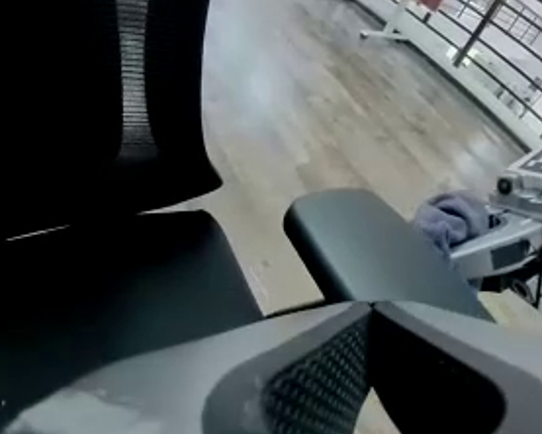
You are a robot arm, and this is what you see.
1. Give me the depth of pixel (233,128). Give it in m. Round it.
That's 1.16 meters.
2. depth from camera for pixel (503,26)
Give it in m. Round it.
That's 1.50 meters.
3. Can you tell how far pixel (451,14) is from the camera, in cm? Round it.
Close to 179 centimeters.
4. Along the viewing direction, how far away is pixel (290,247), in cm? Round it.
93 centimeters from the camera.
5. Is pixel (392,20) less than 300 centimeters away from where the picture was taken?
yep
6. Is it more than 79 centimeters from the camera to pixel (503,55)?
yep
